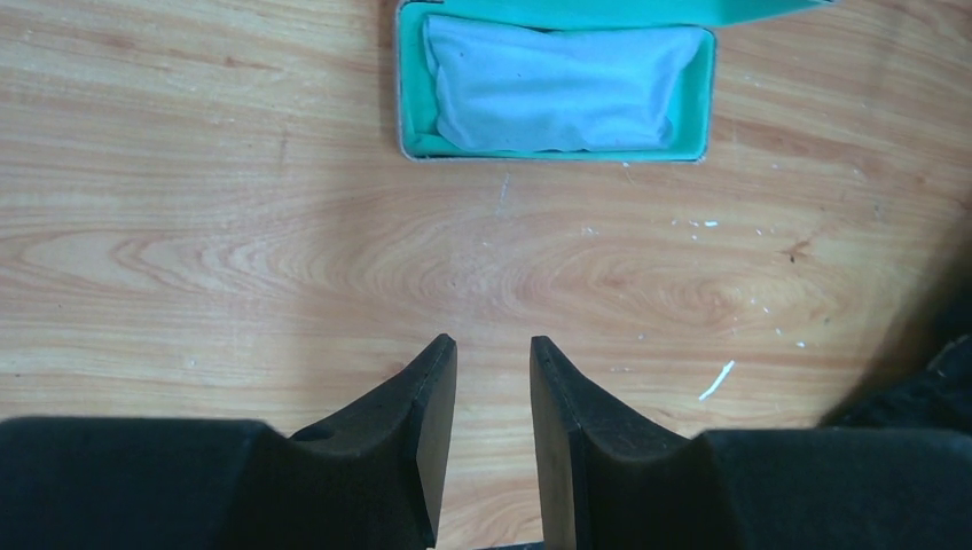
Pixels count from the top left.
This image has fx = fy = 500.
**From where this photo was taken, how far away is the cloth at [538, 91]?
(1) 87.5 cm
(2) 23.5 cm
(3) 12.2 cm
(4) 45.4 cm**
2

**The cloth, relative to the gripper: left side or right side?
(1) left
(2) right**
2

